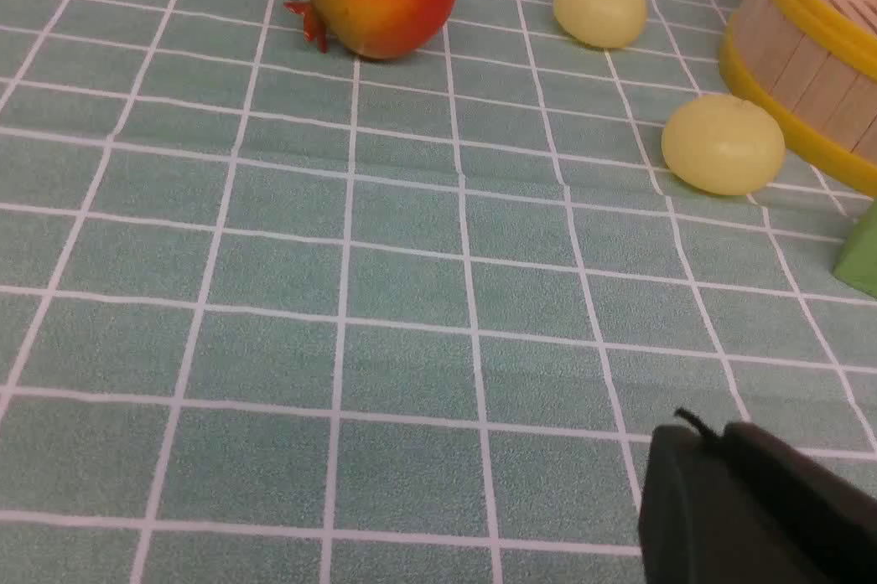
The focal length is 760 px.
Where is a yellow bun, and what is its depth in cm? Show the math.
Location: (599, 7)
Edges: (554, 14), (646, 14)
Span in the image = 646 - 554 = 92 px
True span ≈ 5.0 cm
Depth = focal length × true span / span in the image = 760 × 5.0 / 92 = 41.3 cm
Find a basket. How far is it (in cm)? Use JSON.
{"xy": [833, 49], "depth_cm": 35.9}
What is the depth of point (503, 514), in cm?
22.3
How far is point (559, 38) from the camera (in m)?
0.433
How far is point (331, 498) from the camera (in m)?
0.216
